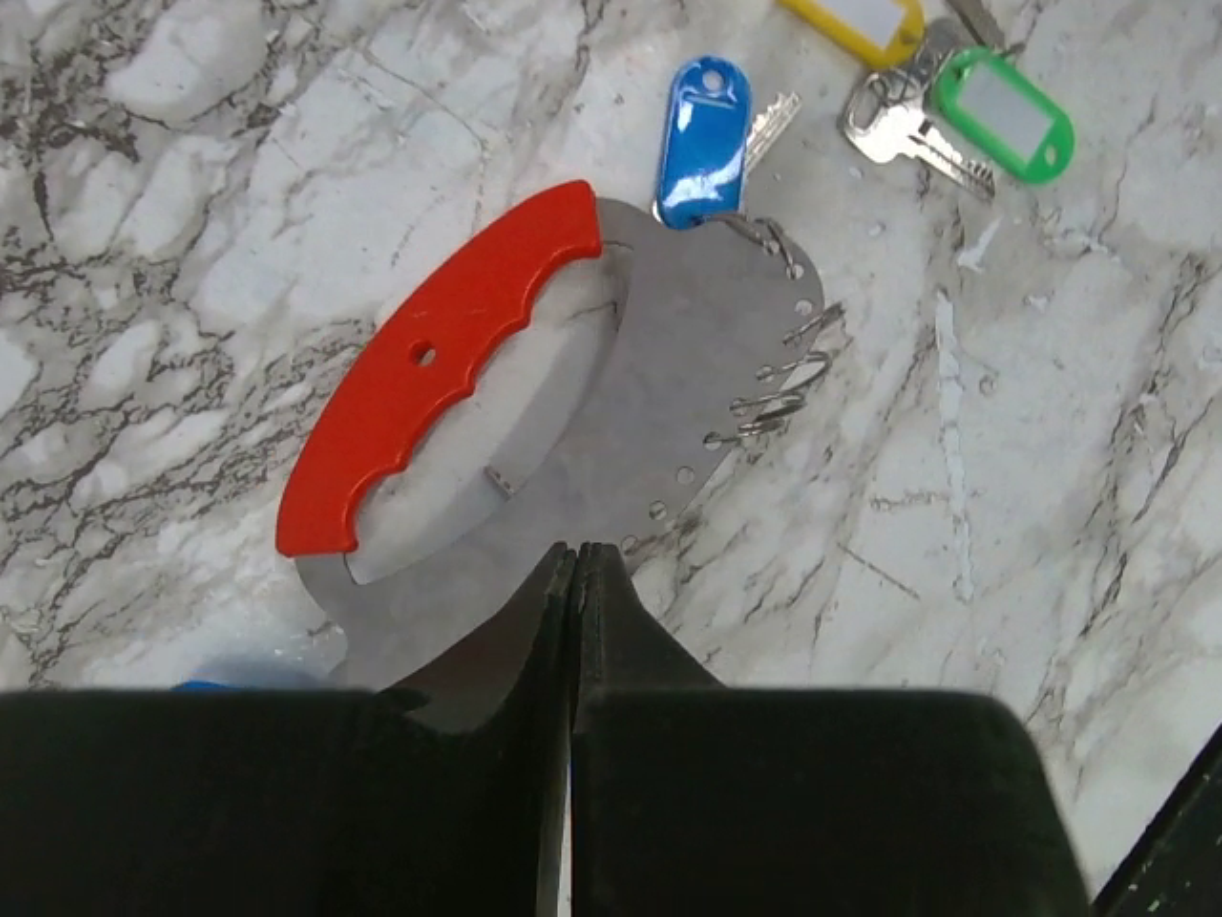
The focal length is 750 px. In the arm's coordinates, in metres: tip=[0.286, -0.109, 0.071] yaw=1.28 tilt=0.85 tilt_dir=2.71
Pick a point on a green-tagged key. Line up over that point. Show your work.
Green-tagged key: at (995, 106)
Where the gripper would land: (568, 543)
Gap right in the picture: about 0.126 m
Gap up in the picture: about 0.119 m
Picture right, in the arm's axes = (cos(yaw), sin(yaw)) = (cos(1.28), sin(1.28)) = (0.287, 0.958)
Picture up, in the arm's axes = (-sin(yaw), cos(yaw)) = (-0.958, 0.287)
Move = gap right * picture right + gap up * picture up = 0.126 * (0.287, 0.958) + 0.119 * (-0.958, 0.287) = (-0.078, 0.155) m
Target = tip + move = (0.286, -0.109) + (-0.078, 0.155) = (0.208, 0.046) m
Distance to move = sqrt((-0.078)^2 + 0.155^2) = 0.174 m
Lined up before the move (within 0.02 m)? 0.174 >= 0.02, so no
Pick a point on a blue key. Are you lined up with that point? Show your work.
Blue key: at (701, 170)
Where the gripper would land: (568, 543)
Gap right in the picture: about 0.038 m
Gap up in the picture: about 0.095 m
Picture right, in the arm's axes = (cos(yaw), sin(yaw)) = (cos(1.28), sin(1.28)) = (0.287, 0.958)
Picture up, in the arm's axes = (-sin(yaw), cos(yaw)) = (-0.958, 0.287)
Move = gap right * picture right + gap up * picture up = 0.038 * (0.287, 0.958) + 0.095 * (-0.958, 0.287) = (-0.080, 0.064) m
Target = tip + move = (0.286, -0.109) + (-0.080, 0.064) = (0.206, -0.045) m
Distance to move = sqrt((-0.080)^2 + 0.064^2) = 0.102 m
Lined up (within 0.02 m)? 0.102 >= 0.02, so no
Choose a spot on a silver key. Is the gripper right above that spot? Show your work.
Silver key: at (902, 128)
Where the gripper would land: (568, 543)
Gap right in the picture: about 0.098 m
Gap up in the picture: about 0.112 m
Picture right, in the arm's axes = (cos(yaw), sin(yaw)) = (cos(1.28), sin(1.28)) = (0.287, 0.958)
Picture up, in the arm's axes = (-sin(yaw), cos(yaw)) = (-0.958, 0.287)
Move = gap right * picture right + gap up * picture up = 0.098 * (0.287, 0.958) + 0.112 * (-0.958, 0.287) = (-0.079, 0.126) m
Target = tip + move = (0.286, -0.109) + (-0.079, 0.126) = (0.207, 0.017) m
Distance to move = sqrt((-0.079)^2 + 0.126^2) = 0.149 m
Lined up (within 0.02 m)? 0.149 >= 0.02, so no
